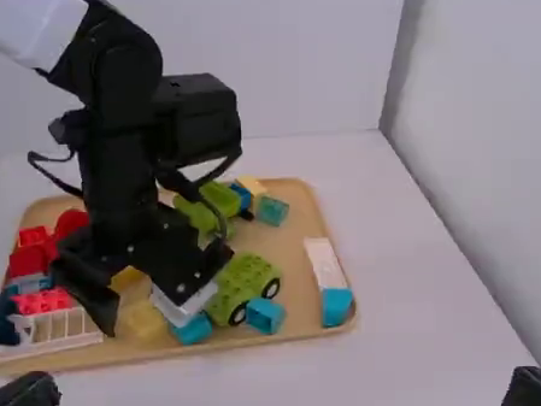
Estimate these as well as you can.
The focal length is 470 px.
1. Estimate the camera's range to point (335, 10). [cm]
68.8
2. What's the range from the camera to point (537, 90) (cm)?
48.6
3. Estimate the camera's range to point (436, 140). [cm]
69.0
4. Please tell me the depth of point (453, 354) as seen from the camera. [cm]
47.7
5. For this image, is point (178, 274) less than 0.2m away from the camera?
No.
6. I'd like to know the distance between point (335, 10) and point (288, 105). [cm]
15.9
